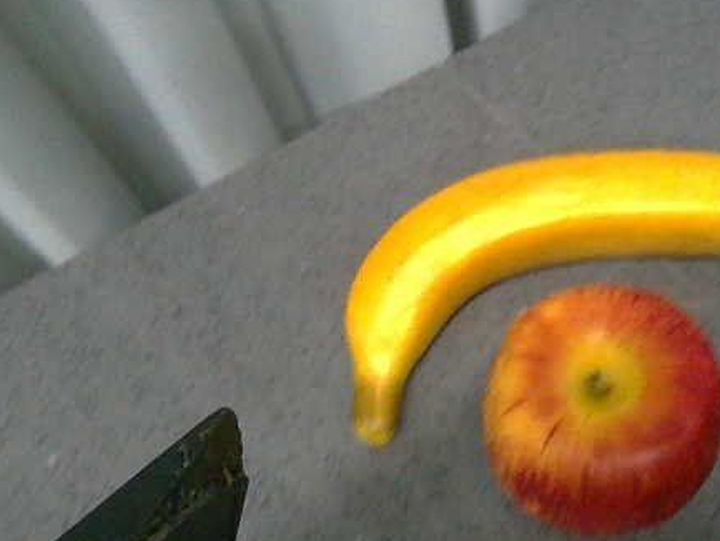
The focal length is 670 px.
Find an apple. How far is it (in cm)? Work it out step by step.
Pixel: (604, 400)
Edges: (604, 285), (604, 535)
Span in pixels = 535 - 285 = 250 px
Real span ≈ 6.8 cm
Depth = focal length · real span / span in pixels = 670 · 6.8 / 250 = 18.2 cm
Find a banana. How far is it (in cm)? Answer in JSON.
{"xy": [511, 218], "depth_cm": 24.8}
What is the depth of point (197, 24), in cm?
29.7
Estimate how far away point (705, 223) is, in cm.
24.2
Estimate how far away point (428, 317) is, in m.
0.242
